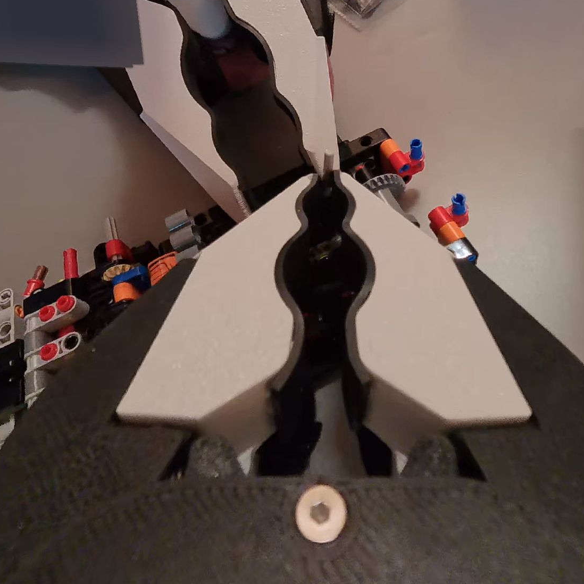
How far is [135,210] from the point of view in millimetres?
233

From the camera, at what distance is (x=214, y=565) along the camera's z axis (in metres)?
0.052

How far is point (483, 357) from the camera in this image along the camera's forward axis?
0.241ft

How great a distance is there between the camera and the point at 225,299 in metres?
0.086

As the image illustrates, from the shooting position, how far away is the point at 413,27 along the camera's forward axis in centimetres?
23.5

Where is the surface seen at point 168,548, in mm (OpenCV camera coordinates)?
(-13, 27, 53)

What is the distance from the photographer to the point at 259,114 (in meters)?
0.238

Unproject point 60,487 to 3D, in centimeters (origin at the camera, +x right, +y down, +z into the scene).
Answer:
(-2.9, 2.4, 6.3)

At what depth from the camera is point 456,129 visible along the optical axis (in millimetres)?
200

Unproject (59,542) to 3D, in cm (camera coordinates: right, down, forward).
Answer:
(-2.5, 2.6, 5.5)

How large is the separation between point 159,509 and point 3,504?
2.1 cm

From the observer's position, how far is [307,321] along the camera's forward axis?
0.546 ft

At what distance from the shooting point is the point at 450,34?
0.736ft
